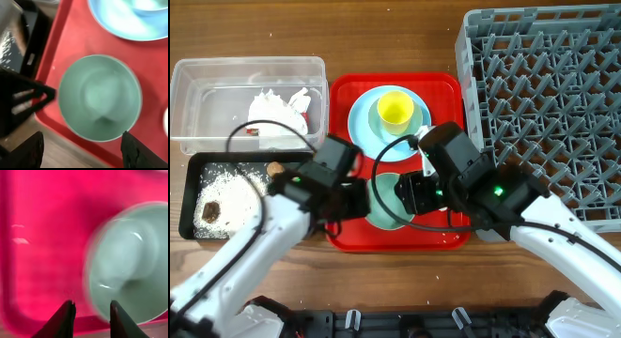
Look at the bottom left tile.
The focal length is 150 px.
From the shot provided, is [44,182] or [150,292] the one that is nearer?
[44,182]

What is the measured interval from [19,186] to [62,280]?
99 mm

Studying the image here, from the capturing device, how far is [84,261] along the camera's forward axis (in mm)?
167

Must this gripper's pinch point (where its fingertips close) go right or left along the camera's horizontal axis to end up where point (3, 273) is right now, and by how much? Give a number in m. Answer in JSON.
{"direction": "left", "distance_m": 0.078}

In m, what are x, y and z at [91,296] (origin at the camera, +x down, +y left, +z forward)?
(0.046, -0.008, 0.163)

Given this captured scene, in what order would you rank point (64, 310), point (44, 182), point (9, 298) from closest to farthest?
point (64, 310)
point (44, 182)
point (9, 298)

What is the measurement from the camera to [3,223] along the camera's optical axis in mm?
131

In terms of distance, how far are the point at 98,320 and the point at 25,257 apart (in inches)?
4.63

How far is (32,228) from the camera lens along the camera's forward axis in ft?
0.47

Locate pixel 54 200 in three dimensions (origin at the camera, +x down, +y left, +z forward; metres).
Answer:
(-0.049, 0.027, 0.141)

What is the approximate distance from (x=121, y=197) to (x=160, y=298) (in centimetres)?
11.8

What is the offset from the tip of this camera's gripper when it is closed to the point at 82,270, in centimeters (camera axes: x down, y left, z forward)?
(-1.6, 0.6, 7.4)

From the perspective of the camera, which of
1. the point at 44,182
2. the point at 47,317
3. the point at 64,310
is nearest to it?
the point at 64,310

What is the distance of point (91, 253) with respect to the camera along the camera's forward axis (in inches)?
6.51

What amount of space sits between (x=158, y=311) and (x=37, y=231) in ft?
0.48

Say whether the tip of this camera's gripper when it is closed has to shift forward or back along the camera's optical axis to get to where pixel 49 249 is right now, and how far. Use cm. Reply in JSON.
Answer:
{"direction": "forward", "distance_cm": 5.8}

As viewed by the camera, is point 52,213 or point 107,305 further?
point 107,305

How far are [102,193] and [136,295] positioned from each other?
0.397ft

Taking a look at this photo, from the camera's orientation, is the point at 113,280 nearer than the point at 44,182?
No

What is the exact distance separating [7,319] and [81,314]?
0.268 feet

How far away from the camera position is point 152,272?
0.18m

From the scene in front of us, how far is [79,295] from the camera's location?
7.03 inches

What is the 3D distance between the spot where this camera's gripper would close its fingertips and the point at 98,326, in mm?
107

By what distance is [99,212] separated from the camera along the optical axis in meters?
0.15

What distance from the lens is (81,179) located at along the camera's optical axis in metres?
0.14

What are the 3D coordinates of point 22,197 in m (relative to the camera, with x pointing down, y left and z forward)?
(-0.048, 0.053, 0.133)

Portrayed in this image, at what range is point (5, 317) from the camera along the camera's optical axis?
15.0 cm
